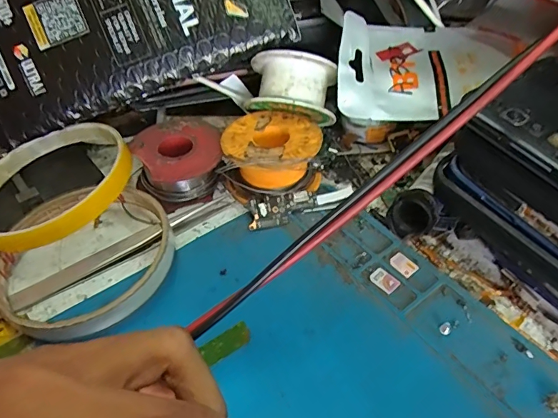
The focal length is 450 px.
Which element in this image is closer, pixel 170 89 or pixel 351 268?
pixel 351 268

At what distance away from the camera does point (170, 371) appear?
138 millimetres

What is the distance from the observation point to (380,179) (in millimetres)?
159

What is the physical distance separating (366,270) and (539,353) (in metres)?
0.077

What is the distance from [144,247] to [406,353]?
5.16 inches

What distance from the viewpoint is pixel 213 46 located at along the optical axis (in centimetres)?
24.3

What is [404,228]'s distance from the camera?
0.722 ft

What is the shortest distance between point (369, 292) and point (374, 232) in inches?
1.41

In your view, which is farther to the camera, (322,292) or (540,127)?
(322,292)

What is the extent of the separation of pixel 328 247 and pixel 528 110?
0.344ft

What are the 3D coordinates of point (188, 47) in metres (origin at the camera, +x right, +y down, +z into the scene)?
(-0.049, -0.088, 0.242)

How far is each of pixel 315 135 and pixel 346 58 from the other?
0.050m

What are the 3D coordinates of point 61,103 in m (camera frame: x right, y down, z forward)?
(-0.119, -0.058, 0.244)

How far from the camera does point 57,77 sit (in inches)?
9.42

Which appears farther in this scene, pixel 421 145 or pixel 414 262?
pixel 414 262

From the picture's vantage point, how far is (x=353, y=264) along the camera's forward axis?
0.705 feet

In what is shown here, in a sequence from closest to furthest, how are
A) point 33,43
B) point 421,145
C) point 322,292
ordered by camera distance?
point 421,145 → point 322,292 → point 33,43

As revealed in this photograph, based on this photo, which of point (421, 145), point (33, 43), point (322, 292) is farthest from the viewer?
point (33, 43)

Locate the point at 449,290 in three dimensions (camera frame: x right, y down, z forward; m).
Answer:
(0.078, 0.037, 0.203)

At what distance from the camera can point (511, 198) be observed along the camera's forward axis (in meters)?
0.181

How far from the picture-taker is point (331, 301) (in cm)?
20.1

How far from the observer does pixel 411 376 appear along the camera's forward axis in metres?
0.177

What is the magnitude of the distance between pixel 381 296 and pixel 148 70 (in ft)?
0.556
